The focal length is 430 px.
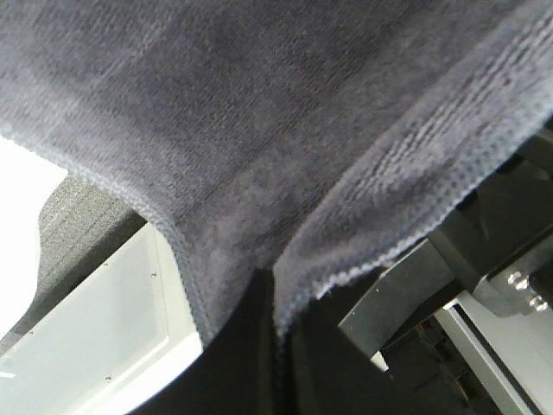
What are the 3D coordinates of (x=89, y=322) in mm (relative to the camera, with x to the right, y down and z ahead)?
(-401, 288, 930)

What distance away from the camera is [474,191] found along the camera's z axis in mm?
253

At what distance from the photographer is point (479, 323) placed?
32.1 centimetres

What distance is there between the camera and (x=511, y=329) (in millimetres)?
303

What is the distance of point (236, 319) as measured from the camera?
8.9 centimetres

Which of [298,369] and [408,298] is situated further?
[408,298]

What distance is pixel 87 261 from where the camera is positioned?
1.139 metres

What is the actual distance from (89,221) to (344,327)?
3.026 ft

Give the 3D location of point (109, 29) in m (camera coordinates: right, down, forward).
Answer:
(-0.048, -0.046, 0.124)

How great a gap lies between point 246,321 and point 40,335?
1155mm

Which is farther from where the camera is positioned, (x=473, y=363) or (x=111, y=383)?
(x=111, y=383)

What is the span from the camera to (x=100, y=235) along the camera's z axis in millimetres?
1099

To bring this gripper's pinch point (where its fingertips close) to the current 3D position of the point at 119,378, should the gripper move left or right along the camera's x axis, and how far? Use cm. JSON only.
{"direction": "left", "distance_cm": 27.3}

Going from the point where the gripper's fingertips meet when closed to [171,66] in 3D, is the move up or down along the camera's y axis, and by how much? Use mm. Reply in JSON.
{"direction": "up", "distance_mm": 70}

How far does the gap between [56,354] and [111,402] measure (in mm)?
265

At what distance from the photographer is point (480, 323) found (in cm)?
32.1

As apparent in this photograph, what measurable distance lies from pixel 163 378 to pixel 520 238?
0.699 meters

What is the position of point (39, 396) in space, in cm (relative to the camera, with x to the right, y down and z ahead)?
(-49.1, 43.2, 89.5)

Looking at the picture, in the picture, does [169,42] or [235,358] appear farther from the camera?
[169,42]

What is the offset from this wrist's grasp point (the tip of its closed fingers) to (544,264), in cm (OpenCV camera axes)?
(13.1, 0.5, 8.8)

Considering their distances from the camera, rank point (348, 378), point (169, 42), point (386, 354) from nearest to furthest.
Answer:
point (348, 378) → point (169, 42) → point (386, 354)

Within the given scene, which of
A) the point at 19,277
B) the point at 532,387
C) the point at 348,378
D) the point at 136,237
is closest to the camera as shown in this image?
the point at 348,378

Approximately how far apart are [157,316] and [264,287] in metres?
0.751

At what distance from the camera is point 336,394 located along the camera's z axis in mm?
63

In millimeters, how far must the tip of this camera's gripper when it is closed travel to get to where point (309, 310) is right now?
30

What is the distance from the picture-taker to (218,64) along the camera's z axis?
5.40 inches
